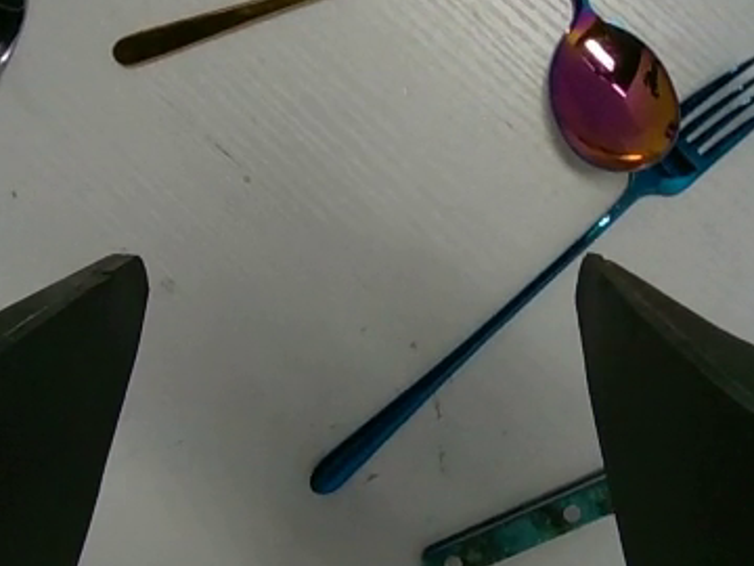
Question: From the fingertips, how far forward (along the gripper axis) is the blue fork at (750,93), in mm? Digits only.
Answer: 118

Question: From the fingertips, how far forward (along the gripper axis) is the iridescent spoon at (614,99), in mm? Digits only.
Answer: 101

Question: does the gripper need to shift left to line up with the blue fork at (750,93)
Write 1 for yes and 0 for no.
Answer: 0

Question: Determine whether the iridescent spoon at (614,99) is positioned to the right of the gripper in the frame. Write 1 for yes and 0 for no.
Answer: 1

